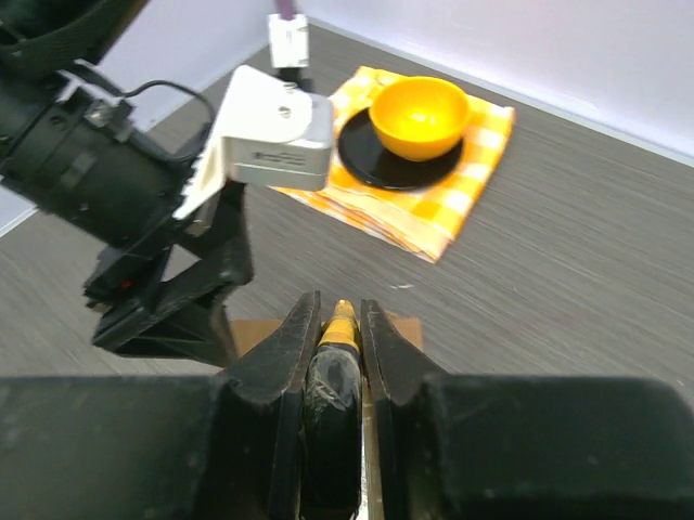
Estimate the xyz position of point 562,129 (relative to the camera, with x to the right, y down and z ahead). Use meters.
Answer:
(0.272, -0.166, 0.537)

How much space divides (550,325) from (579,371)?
47mm

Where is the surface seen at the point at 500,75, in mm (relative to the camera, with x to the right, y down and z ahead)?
(213, -259, 592)

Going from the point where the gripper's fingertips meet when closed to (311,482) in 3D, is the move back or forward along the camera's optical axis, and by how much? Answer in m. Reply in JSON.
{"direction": "back", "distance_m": 0.071}

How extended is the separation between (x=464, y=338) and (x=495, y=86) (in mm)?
386

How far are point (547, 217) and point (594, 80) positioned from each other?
204mm

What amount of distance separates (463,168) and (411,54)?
0.869ft

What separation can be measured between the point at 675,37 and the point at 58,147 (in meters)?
0.566

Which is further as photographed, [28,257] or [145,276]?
[28,257]

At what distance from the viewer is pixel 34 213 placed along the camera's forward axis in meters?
0.520

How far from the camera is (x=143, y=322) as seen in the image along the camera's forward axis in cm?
20.2

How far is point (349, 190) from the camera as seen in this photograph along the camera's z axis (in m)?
0.481

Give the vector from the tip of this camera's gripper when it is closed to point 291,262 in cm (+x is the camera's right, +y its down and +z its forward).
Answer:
(-5.9, -1.4, 30.7)

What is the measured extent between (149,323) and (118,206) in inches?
2.23

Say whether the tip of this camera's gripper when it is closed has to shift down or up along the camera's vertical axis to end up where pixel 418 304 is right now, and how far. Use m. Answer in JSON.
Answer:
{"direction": "down", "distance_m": 0.027}

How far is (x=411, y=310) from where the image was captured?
0.417 metres

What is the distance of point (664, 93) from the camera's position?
0.484m

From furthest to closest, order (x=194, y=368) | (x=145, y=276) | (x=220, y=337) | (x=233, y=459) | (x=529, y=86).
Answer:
(x=529, y=86), (x=194, y=368), (x=220, y=337), (x=145, y=276), (x=233, y=459)

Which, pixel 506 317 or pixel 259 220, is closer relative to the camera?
pixel 506 317

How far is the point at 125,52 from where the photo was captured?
1.875 ft

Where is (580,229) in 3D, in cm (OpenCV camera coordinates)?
(25.0, -3.3, 45.5)

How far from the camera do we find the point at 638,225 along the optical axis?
17.80 inches

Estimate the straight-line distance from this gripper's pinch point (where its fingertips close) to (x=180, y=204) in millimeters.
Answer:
90

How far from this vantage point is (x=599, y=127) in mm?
537

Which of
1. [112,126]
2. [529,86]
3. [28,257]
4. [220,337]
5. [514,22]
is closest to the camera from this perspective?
[112,126]

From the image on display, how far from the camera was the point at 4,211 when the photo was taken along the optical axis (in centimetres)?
51.8

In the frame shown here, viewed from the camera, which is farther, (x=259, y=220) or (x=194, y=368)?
(x=259, y=220)
